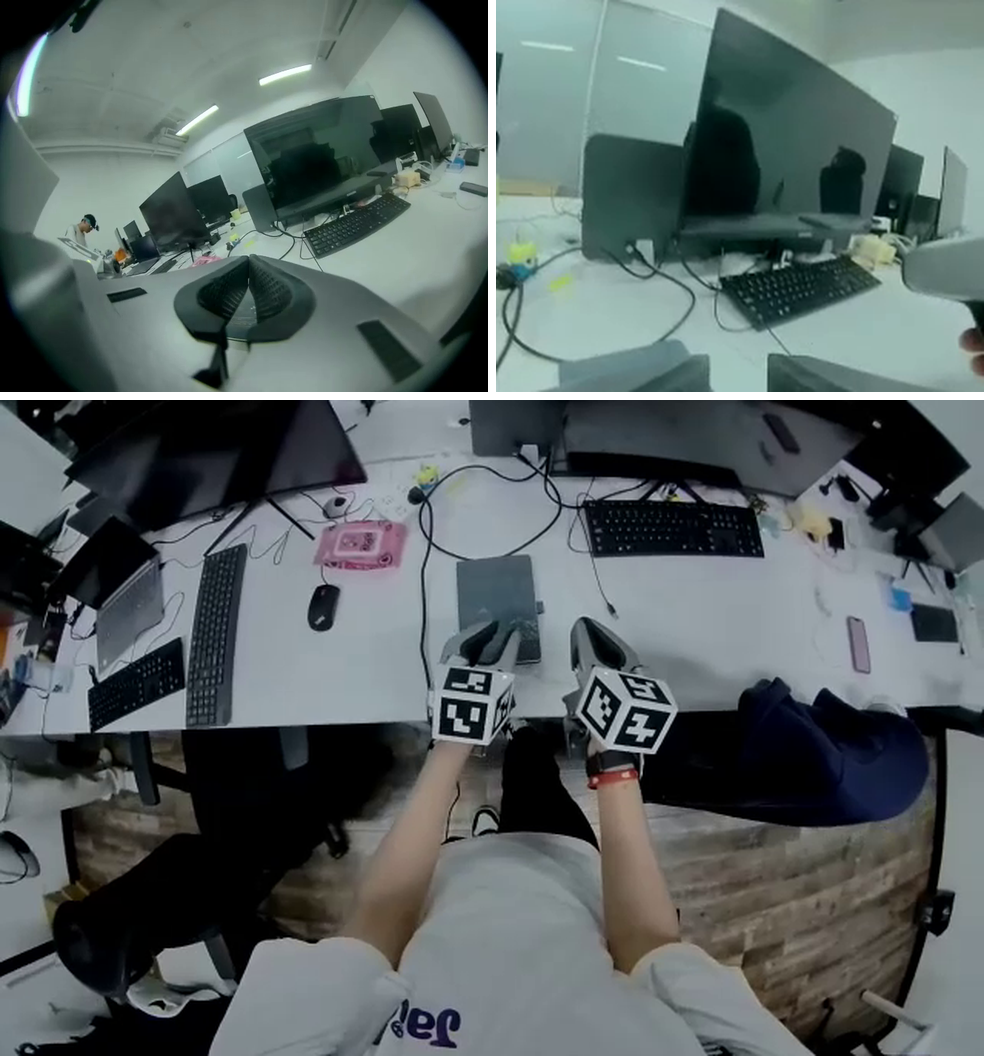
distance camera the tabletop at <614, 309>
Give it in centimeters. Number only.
38

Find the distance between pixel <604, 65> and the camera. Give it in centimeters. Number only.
260

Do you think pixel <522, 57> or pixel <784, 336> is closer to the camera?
pixel <784, 336>

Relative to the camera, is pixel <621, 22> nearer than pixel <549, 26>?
No.

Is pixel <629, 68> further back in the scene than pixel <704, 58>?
No.

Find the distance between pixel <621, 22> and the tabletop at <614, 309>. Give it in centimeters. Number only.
319

